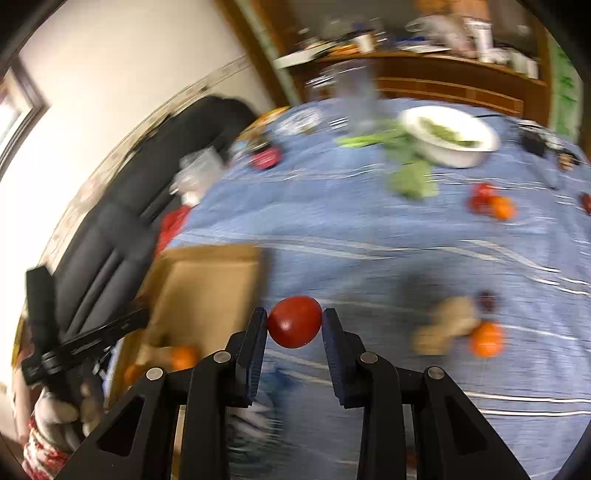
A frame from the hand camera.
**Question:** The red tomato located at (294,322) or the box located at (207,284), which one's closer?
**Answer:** the red tomato

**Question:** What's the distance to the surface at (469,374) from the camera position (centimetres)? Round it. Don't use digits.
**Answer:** fourteen centimetres

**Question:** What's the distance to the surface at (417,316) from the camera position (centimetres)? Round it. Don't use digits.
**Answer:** nineteen centimetres

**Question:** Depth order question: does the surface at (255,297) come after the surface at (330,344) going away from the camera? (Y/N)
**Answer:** Y

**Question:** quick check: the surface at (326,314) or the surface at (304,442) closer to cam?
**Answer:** the surface at (326,314)

